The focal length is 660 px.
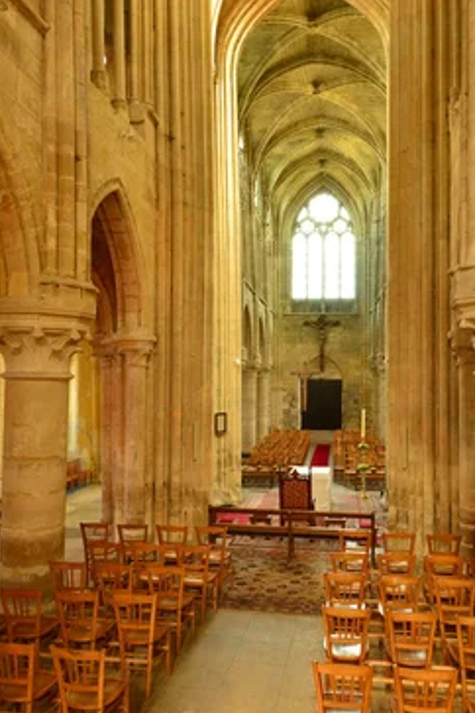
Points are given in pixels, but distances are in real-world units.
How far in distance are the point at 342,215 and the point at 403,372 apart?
1241 inches

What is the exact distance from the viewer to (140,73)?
13.2m

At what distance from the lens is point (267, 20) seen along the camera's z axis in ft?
88.0

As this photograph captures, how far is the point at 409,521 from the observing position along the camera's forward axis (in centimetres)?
1273

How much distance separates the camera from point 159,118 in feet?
46.0

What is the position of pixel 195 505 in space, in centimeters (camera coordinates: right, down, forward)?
(-89, 321, 1432)

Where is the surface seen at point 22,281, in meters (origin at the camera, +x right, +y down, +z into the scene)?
(-2.73, -0.95, 8.65)

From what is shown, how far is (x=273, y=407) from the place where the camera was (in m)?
42.4

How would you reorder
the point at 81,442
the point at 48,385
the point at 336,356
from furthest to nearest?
the point at 336,356, the point at 81,442, the point at 48,385

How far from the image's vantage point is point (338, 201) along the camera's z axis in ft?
142

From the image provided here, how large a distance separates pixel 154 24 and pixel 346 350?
30.6m

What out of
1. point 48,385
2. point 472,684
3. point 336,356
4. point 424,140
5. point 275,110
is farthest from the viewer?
point 336,356

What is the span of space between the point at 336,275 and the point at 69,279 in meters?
35.7

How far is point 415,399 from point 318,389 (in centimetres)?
3096

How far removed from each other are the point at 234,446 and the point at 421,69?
42.4 ft

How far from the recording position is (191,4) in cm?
1539

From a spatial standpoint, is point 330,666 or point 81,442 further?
point 81,442

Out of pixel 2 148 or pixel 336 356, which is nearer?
pixel 2 148

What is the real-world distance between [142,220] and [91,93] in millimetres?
3035

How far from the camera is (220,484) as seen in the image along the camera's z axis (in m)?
21.1

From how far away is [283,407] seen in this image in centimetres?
4303

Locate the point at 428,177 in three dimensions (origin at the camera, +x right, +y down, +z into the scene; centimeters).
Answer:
(369, -344, 1257)

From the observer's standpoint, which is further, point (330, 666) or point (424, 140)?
point (424, 140)
